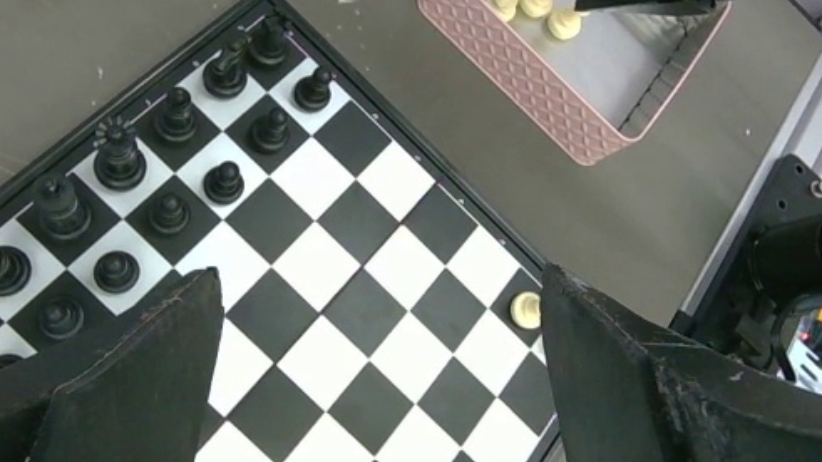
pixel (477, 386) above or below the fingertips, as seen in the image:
Below.
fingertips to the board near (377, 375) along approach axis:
2.8 inches.
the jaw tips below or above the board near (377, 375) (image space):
Above.
